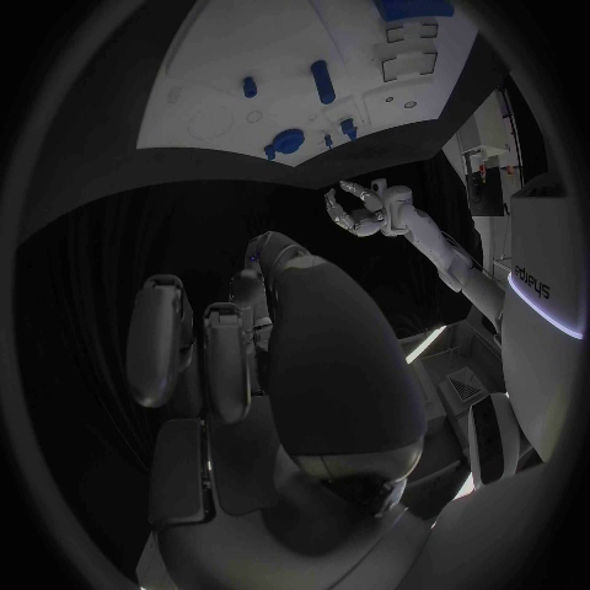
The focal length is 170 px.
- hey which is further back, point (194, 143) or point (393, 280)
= point (393, 280)
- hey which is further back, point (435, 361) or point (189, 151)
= point (435, 361)
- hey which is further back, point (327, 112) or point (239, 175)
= point (239, 175)
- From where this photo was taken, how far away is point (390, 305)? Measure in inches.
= 48.2
